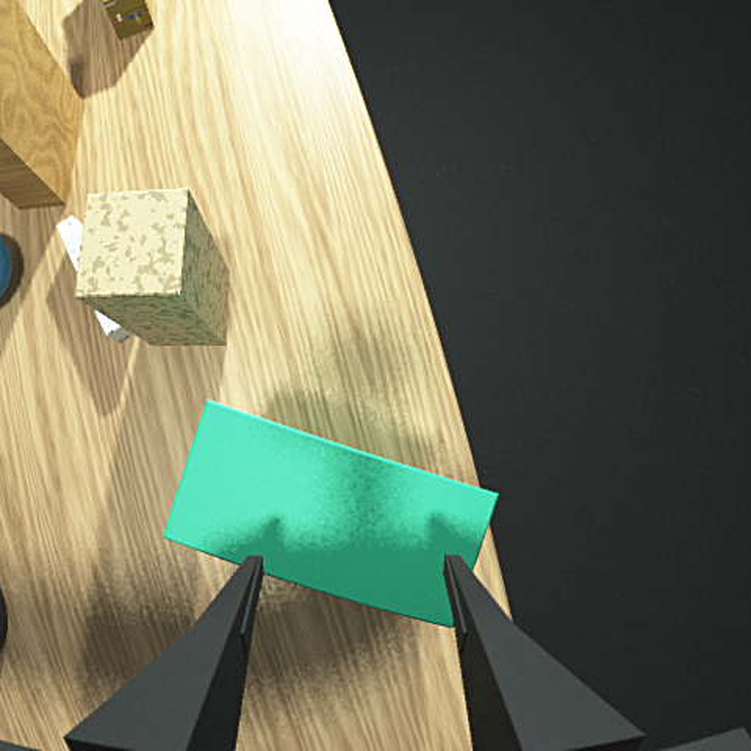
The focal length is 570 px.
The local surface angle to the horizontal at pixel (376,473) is 0 deg.
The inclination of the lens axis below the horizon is 81 deg.
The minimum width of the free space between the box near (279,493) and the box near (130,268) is 50 mm.
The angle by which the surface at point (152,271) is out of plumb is 90 deg.
